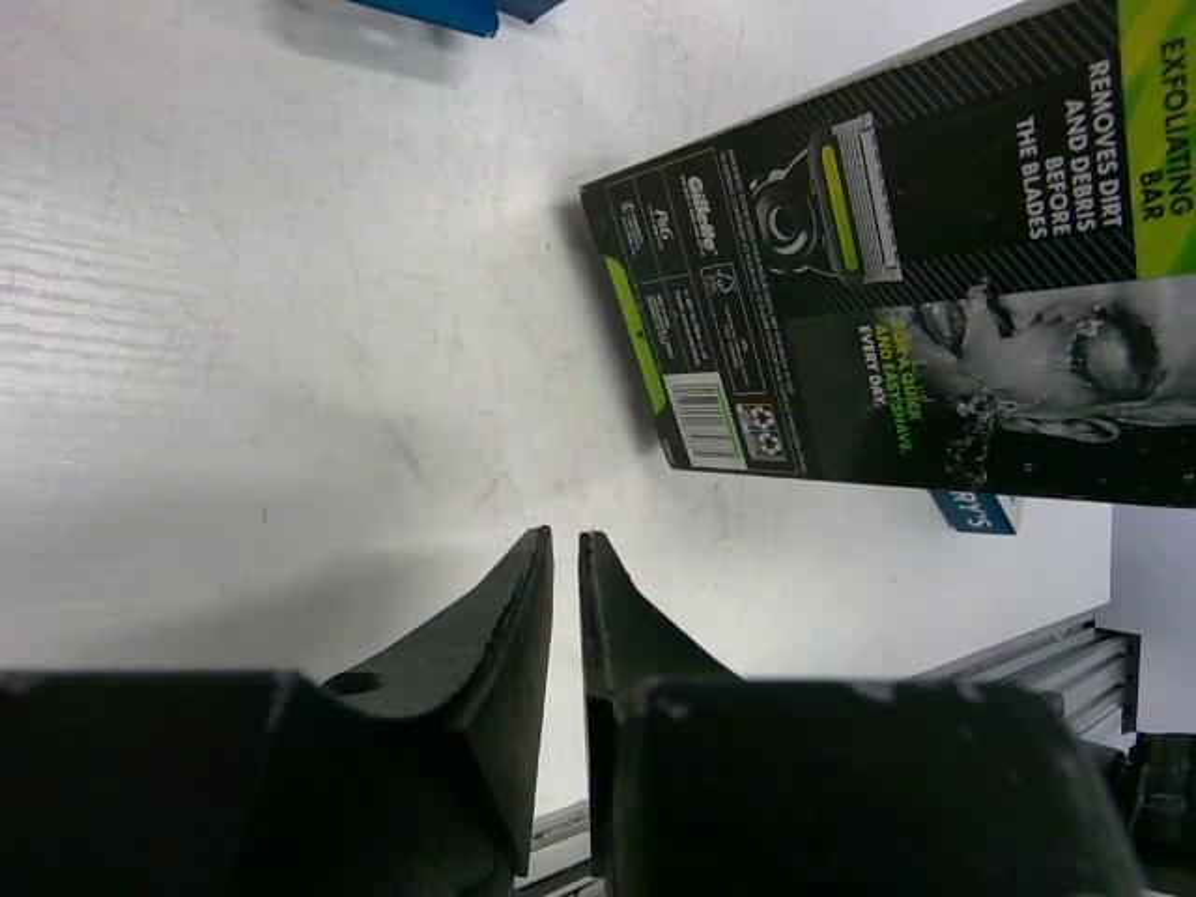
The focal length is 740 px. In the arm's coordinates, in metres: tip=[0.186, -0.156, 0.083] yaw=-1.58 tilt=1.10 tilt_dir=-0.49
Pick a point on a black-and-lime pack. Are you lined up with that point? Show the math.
Black-and-lime pack: at (916, 279)
Going straight down, the gripper lands at: (406, 522)
Error right in the picture ≈ 0.060 m
Error up in the picture ≈ 0.057 m
Picture right, in the arm's axes = (cos(yaw), sin(yaw)) = (cos(-1.58), sin(-1.58)) = (-0.009, -1.000)
Picture up, in the arm's axes = (-sin(yaw), cos(yaw)) = (1.000, -0.009)
Move = error right × picture right + error up × picture up = 0.060 × (-0.009, -1.000) + 0.057 × (1.000, -0.009) = (0.056, -0.061) m
Goal = tip + move = (0.186, -0.156) + (0.056, -0.061) = (0.242, -0.217) m
Length of the move = √(0.056² + (-0.061)²) = 0.083 m
Lined up (within 0.02 m)? 0.083 ≥ 0.02, so no
